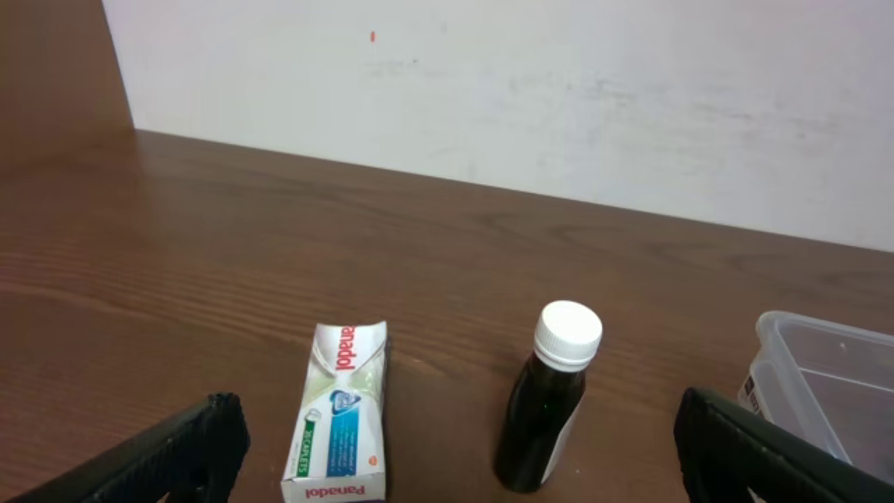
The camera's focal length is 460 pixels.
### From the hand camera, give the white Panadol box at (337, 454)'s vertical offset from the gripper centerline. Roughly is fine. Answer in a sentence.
In the wrist camera image, the vertical offset of the white Panadol box from the gripper's pointing line is 123 millimeters down.

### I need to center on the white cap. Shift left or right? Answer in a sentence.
To reach the white cap, the hand has to go right.

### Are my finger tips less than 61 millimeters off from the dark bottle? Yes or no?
No

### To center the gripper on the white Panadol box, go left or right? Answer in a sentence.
Measured against the claw, the white Panadol box lies left.

